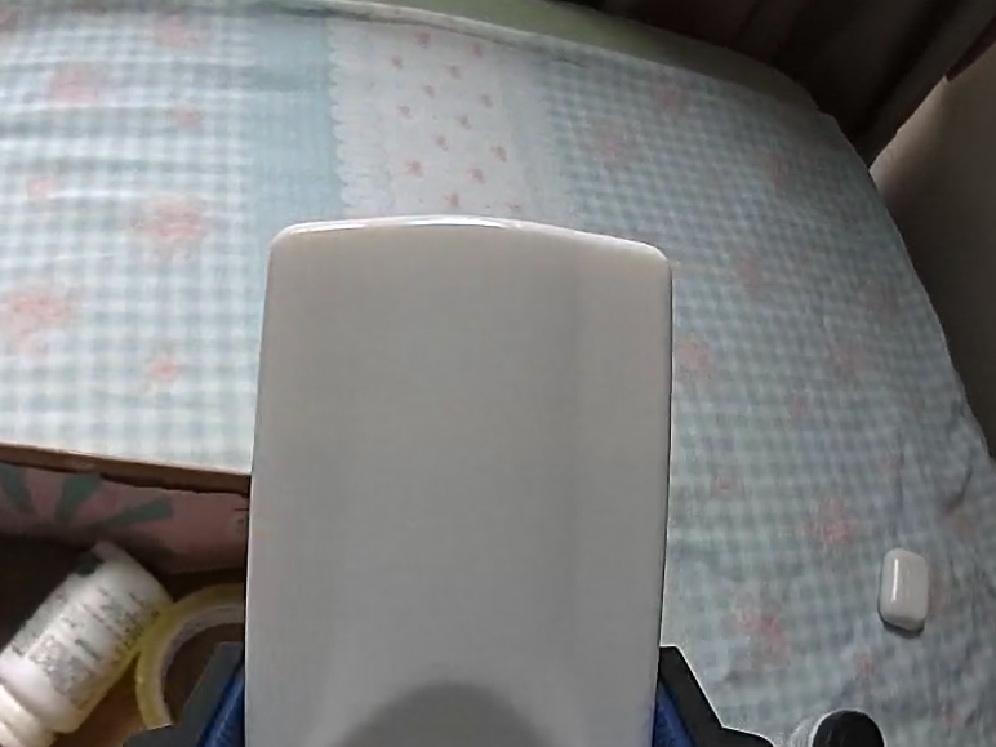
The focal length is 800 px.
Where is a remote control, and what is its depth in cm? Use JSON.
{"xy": [456, 497], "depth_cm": 10.5}
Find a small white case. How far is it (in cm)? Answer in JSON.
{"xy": [901, 588], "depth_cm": 51.0}
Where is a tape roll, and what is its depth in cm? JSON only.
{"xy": [168, 645], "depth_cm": 33.5}
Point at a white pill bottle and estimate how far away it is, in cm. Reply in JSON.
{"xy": [70, 645], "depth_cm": 31.3}
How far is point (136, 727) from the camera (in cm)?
34.7
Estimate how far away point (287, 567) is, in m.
0.10
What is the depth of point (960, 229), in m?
0.81
